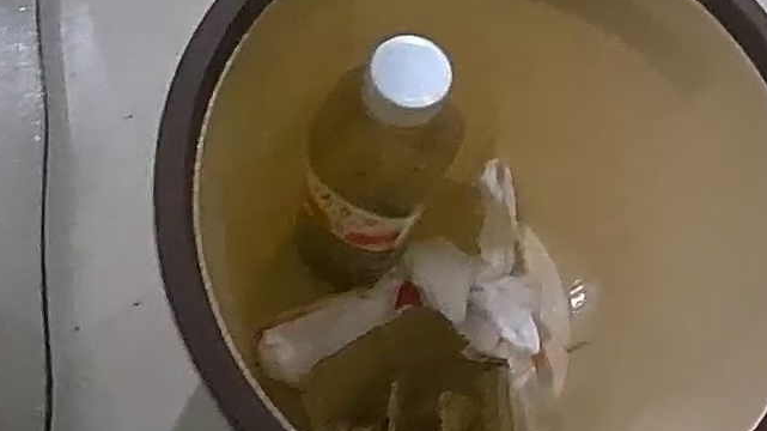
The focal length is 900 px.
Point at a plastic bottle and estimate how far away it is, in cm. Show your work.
Position in the image: (382, 144)
Opposite edges: (311, 123), (433, 193)
Apparent size = sqrt((433 - 311)^2 + (193 - 123)^2) = 141 px
True size: about 6.1 cm
Depth = focal length * true size / apparent size = 900 * 6.1 / 141 = 38.9 cm
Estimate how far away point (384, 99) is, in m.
0.33
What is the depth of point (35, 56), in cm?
52.8
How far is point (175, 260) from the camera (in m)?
0.27
